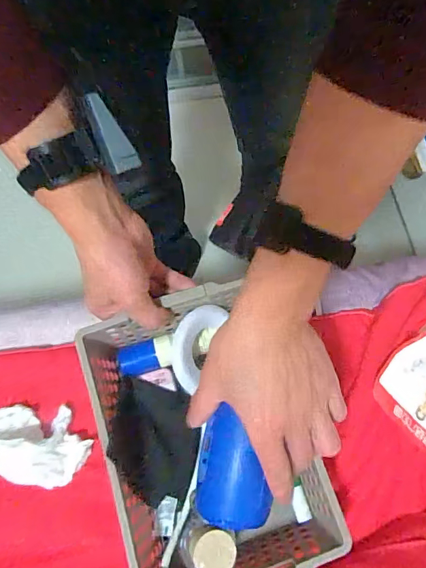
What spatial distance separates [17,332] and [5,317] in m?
0.031

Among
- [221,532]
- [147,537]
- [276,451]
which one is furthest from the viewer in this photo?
[147,537]

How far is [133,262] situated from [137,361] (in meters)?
0.139

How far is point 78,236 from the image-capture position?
387 millimetres

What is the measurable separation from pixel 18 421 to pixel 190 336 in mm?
196

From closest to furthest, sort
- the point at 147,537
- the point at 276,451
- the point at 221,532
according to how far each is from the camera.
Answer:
the point at 276,451
the point at 221,532
the point at 147,537

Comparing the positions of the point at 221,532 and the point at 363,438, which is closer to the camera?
the point at 221,532

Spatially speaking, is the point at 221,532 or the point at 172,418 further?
the point at 172,418

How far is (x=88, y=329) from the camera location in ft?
1.458

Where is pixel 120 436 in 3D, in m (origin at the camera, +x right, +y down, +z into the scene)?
(-0.095, 0.156, 0.467)

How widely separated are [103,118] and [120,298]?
0.156 meters

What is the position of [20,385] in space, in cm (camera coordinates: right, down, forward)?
(-21.7, 11.5, 52.2)

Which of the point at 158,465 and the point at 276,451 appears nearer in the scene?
the point at 276,451

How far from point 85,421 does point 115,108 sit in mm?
326

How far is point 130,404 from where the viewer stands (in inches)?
19.00

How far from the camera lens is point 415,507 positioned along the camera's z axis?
45.2 cm

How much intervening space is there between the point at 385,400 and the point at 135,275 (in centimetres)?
28.3

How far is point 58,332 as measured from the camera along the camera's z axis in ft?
1.819

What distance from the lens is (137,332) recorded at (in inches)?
18.82

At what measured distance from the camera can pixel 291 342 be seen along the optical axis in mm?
346

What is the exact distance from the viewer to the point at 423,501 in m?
0.454

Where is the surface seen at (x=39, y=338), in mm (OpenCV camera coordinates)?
(-209, 65, 554)

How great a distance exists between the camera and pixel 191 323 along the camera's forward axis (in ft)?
1.507
